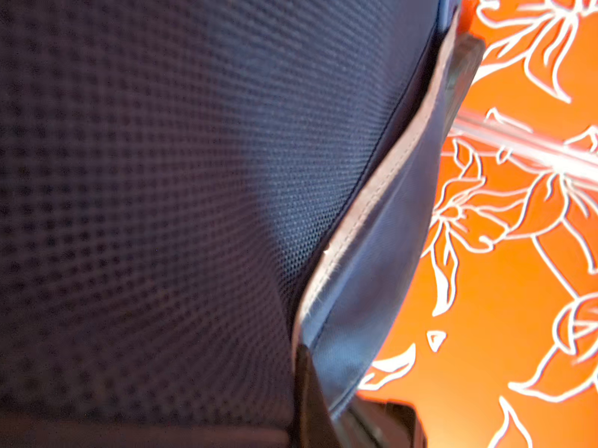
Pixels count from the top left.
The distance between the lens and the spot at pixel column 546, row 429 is 0.48 m.
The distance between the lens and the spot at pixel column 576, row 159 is 0.54 m.
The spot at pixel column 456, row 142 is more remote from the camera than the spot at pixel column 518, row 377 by 0.13 m.
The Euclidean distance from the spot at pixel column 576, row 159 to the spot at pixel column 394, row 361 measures 0.53 m.
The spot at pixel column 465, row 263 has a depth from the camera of 0.57 m.
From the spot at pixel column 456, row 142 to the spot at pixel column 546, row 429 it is 0.54 m.
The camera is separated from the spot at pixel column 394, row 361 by 0.57 m.
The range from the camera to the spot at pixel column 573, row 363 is 0.49 m.
